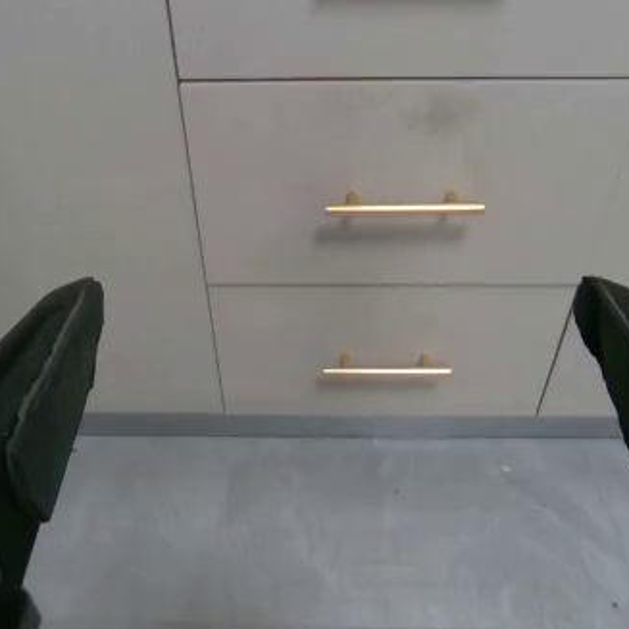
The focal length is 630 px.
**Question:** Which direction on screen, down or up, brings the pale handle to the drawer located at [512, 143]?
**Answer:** up

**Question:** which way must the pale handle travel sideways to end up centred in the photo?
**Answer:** left

